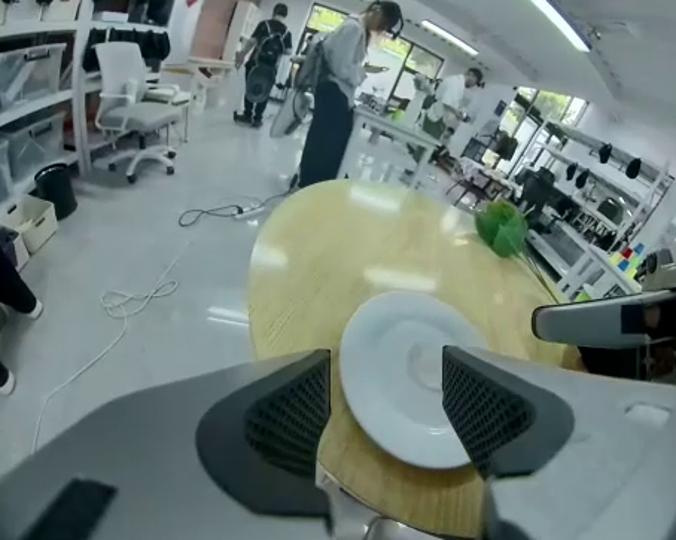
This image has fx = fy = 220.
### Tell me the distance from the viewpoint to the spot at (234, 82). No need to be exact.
Approx. 298 centimetres

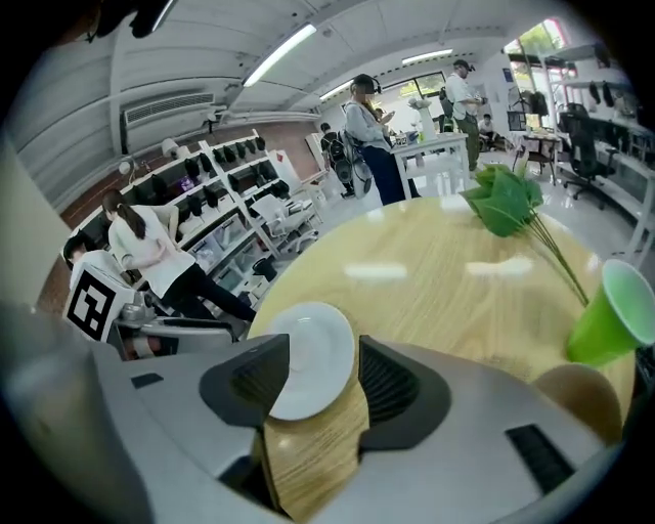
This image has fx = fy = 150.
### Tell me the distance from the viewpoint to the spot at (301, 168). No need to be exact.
Approx. 377 centimetres

